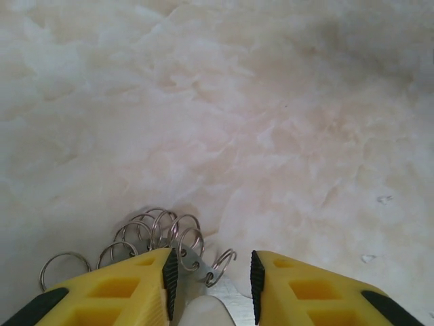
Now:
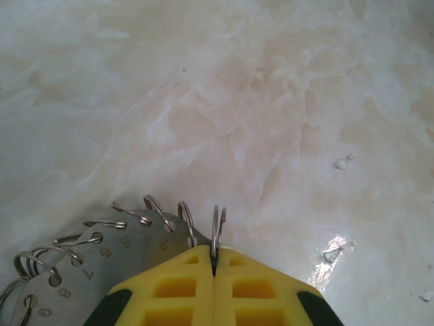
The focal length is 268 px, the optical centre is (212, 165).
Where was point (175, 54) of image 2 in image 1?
[281, 95]
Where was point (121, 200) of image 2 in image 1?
[235, 173]
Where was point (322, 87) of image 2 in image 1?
[377, 145]
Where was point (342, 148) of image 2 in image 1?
[385, 189]
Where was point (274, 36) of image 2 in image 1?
[349, 102]
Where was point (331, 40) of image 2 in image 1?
[389, 115]
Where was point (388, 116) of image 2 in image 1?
[424, 179]
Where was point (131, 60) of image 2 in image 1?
[254, 90]
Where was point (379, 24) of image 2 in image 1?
[426, 115]
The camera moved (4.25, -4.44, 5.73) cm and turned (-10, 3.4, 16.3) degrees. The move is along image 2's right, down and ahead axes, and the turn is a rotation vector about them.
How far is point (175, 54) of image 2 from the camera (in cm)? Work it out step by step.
In image 1: (281, 95)
Lens distortion: small
With the camera's turn undone = (281, 95) rotated by (10, -3.4, -16.3) degrees = (238, 28)
Shift in x = 238 - 175 = 63 px
Pixels from centre = 238 - 212 = 26 px
Depth = (focal length * move right - pixels from centre * move ahead) / shift = (268 * 4.25 - 26 * 5.73) / 63 = (1139 - 148.98) / 63 = 990.02 / 63 = 15.7 cm
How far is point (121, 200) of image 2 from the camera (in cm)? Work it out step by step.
In image 1: (235, 173)
Lens distortion: small
With the camera's turn undone = (235, 173) rotated by (10, -3.4, -16.3) degrees = (214, 122)
Shift in x = 214 - 121 = 93 px
Pixels from centre = 214 - 212 = 2 px
Depth = (focal length * move right - pixels from centre * move ahead) / shift = (268 * 4.25 - 2 * 5.73) / 93 = (1139 - 11.46) / 93 = 1127.54 / 93 = 12.1 cm
